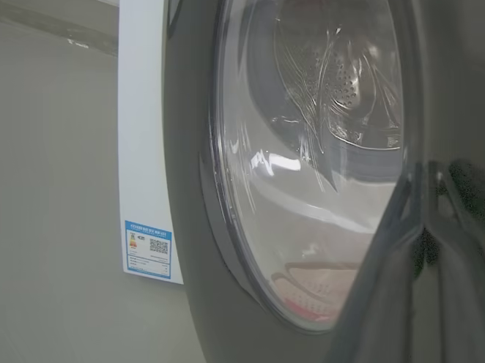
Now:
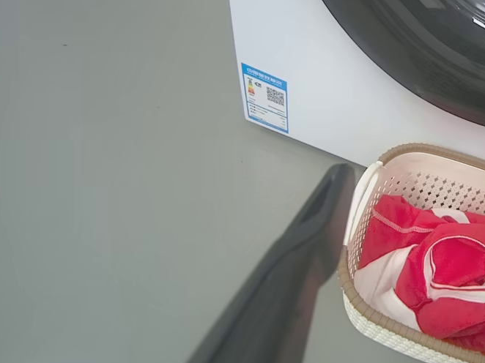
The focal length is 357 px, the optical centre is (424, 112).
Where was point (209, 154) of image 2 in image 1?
[83, 316]
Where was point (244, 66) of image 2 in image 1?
[127, 223]
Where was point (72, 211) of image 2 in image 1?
out of view
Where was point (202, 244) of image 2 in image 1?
out of view
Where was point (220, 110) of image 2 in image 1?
[92, 267]
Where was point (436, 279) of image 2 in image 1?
out of view
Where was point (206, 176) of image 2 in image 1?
[82, 340]
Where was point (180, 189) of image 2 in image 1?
[53, 360]
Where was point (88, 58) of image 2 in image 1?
out of view
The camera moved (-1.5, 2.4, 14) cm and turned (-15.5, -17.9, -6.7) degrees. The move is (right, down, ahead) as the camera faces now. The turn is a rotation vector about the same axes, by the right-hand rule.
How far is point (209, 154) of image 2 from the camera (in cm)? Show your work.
Match in image 1: (83, 316)
Lens distortion: too large to triangulate
Depth ≈ 49.6 cm
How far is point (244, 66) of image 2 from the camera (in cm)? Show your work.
Match in image 1: (127, 223)
Lens distortion: too large to triangulate
Depth ≈ 45.2 cm
